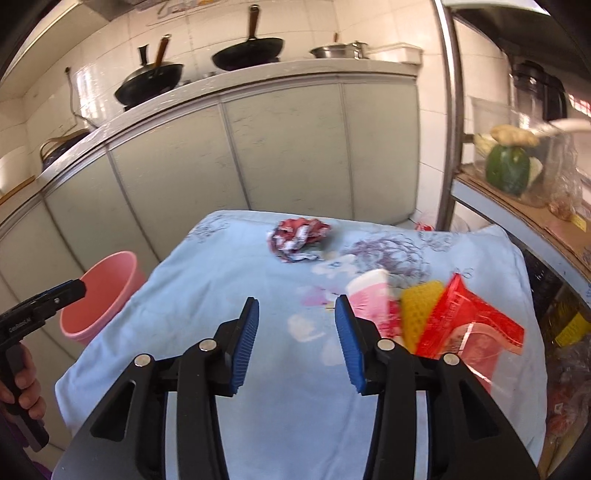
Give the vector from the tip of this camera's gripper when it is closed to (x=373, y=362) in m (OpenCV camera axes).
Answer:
(0.027, 0.007, -0.058)

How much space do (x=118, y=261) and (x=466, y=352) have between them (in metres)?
0.573

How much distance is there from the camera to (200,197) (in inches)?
27.29

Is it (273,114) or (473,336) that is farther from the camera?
(273,114)

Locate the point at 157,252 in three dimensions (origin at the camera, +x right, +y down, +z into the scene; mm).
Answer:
(-518, 32, 735)

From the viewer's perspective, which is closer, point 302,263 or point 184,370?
point 184,370

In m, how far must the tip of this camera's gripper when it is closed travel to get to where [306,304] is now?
0.108

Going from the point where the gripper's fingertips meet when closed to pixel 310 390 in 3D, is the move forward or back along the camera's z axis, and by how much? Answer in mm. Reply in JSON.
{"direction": "forward", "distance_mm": 30}

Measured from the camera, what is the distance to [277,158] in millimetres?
710

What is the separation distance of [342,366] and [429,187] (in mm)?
1000

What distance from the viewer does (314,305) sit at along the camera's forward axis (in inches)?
9.05

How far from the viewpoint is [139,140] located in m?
0.520

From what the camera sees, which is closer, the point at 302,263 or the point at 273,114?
the point at 302,263

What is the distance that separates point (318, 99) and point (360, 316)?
0.702 m

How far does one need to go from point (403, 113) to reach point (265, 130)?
0.574 meters

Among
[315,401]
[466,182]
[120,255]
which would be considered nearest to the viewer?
[315,401]

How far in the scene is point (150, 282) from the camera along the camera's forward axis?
0.289 meters

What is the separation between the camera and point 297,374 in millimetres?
173

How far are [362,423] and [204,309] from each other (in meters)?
0.208

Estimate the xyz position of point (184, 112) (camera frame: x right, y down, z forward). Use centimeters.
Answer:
(-33.1, -38.9, 53.0)

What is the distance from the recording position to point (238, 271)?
290 millimetres

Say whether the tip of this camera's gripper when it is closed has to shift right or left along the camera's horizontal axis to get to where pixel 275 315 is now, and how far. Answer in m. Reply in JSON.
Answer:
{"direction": "left", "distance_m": 0.023}

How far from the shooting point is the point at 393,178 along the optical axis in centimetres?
90.5

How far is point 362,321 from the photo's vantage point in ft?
0.313

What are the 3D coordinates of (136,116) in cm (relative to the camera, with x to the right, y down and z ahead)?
(-46.9, -37.4, 46.6)

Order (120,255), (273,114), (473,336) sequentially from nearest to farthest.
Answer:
1. (473,336)
2. (120,255)
3. (273,114)

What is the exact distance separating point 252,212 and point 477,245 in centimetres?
34.9
